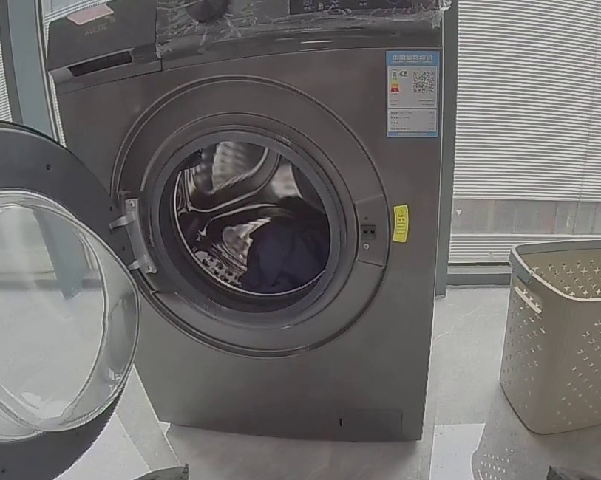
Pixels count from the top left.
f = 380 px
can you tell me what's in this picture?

a dark grey front-loading washing machine with its door open and some dark fabric inside, next to a beige basket with holes in it.

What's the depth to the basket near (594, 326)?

53 cm

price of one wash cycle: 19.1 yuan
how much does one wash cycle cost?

one wash cycle costs 19.1 yuan.

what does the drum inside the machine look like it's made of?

shiny metal

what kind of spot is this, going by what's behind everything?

indoors, by large windows

